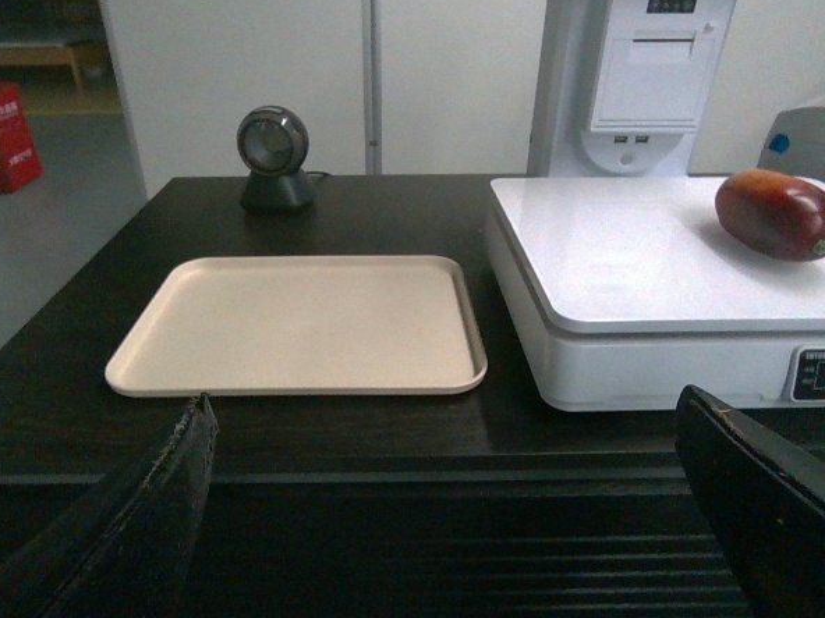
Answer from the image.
- What's the distance between the gripper's fingertips and the mango @ <772, 215>?
- 16.2 inches
